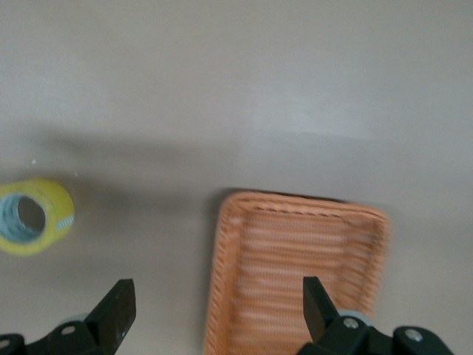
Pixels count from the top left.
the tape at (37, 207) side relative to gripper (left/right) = Left
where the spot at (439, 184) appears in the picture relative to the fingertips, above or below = Above
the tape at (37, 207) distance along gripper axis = 0.286 meters
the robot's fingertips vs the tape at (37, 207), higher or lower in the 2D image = Lower
